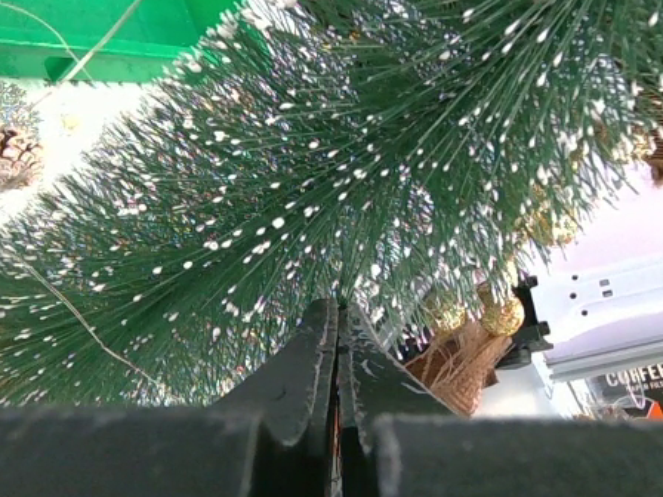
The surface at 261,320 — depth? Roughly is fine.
7 inches
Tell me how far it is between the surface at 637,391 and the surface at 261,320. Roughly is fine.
42 inches
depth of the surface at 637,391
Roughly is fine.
41 inches
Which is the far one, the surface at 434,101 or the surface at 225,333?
the surface at 225,333
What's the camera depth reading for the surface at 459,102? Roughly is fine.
6 inches
